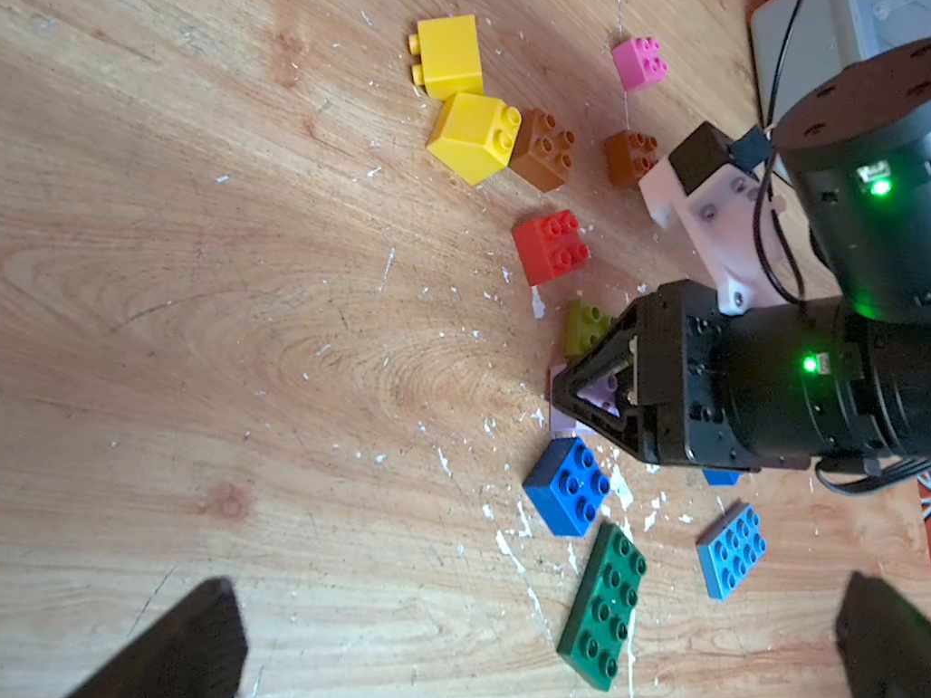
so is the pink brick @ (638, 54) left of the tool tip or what no
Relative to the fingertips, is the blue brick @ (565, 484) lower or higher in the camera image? higher
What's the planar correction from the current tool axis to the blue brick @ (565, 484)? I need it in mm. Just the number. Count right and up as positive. [15, -134]
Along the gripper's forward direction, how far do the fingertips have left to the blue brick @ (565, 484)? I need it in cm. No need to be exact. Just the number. 15
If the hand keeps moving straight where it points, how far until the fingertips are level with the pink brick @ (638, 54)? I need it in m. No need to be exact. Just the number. 0.40
